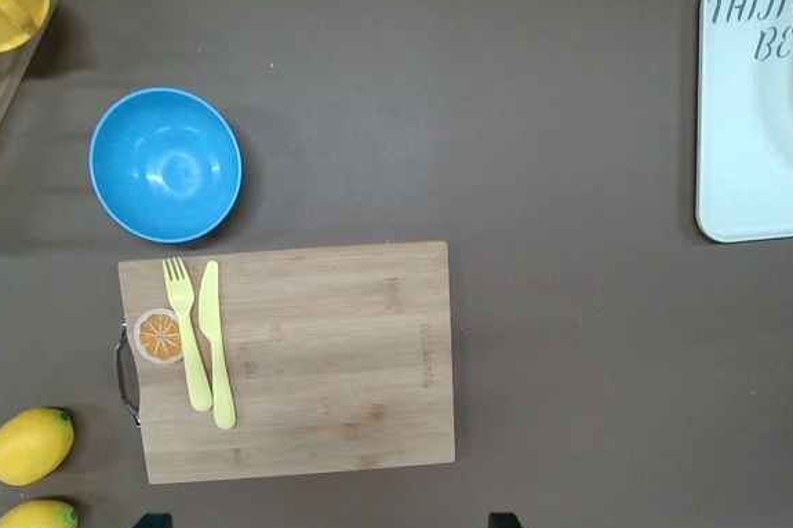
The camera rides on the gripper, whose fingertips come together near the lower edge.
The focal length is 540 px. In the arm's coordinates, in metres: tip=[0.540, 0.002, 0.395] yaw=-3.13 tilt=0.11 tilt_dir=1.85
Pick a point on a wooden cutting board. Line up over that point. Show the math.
Wooden cutting board: pixel (338, 331)
Spot straight below the gripper: (343, 310)
Offset right in the image ≈ -0.005 m
Offset up in the image ≈ -0.022 m
Image right, in the arm's axes = (cos(yaw), sin(yaw)) = (cos(-3.13), sin(-3.13)) = (-1.000, -0.012)
Image up, in the arm's axes = (-sin(yaw), cos(yaw)) = (0.012, -1.000)
Move = offset right * image right + offset up * image up = -0.005 * (-1.000, -0.012) + (-0.022) * (0.012, -1.000) = (0.005, 0.022) m
New position = tip + move = (0.540, 0.002) + (0.005, 0.022) = (0.545, 0.024) m
Distance to move = sqrt(0.005^2 + 0.022^2) = 0.023 m
Lined up to begin with (within 0.02 m)? 0.023 >= 0.02, so no
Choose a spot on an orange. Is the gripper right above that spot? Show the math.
Orange: pixel (157, 337)
Spot straight below the gripper: (343, 310)
Offset right in the image ≈ -0.187 m
Offset up in the image ≈ -0.023 m
Image right, in the arm's axes = (cos(yaw), sin(yaw)) = (cos(-3.13), sin(-3.13)) = (-1.000, -0.012)
Image up, in the arm's axes = (-sin(yaw), cos(yaw)) = (0.012, -1.000)
Move = offset right * image right + offset up * image up = -0.187 * (-1.000, -0.012) + (-0.023) * (0.012, -1.000) = (0.187, 0.025) m
New position = tip + move = (0.540, 0.002) + (0.187, 0.025) = (0.727, 0.027) m
Distance to move = sqrt(0.187^2 + 0.025^2) = 0.189 m
Lined up (within 0.02 m)? 0.189 >= 0.02, so no
